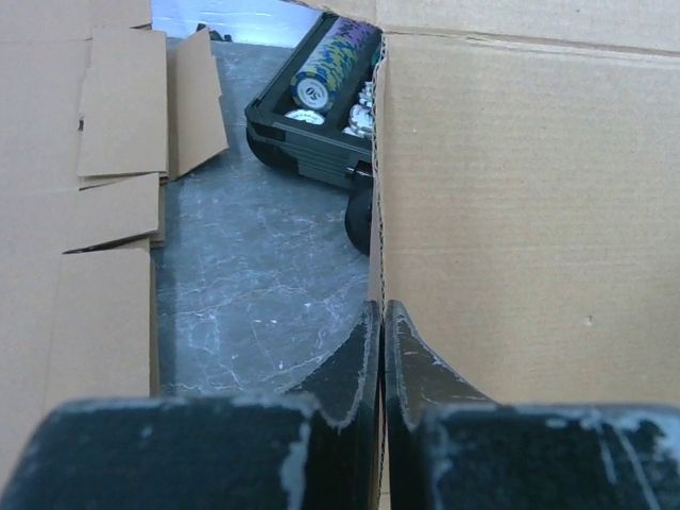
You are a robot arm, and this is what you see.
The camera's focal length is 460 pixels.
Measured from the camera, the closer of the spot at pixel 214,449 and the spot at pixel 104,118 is the spot at pixel 214,449.
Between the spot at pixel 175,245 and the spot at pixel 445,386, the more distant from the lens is the spot at pixel 175,245.
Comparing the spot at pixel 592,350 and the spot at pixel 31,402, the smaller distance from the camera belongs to the spot at pixel 592,350.
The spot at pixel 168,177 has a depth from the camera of 380 millimeters.
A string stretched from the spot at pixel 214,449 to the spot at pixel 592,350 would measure 220 millimeters.
